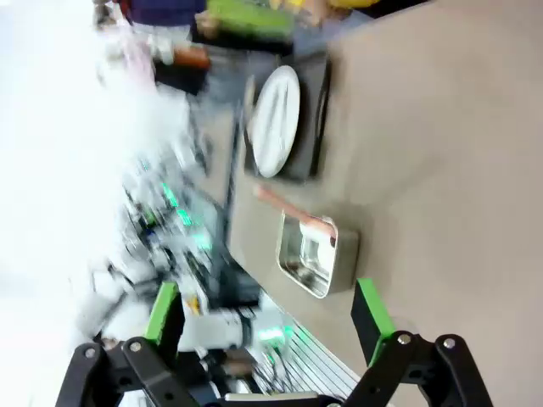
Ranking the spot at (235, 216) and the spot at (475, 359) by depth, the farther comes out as the spot at (235, 216).
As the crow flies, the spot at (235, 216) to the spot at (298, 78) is 529mm.
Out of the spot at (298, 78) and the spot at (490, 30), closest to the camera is the spot at (490, 30).
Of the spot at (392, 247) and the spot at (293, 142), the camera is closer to the spot at (392, 247).
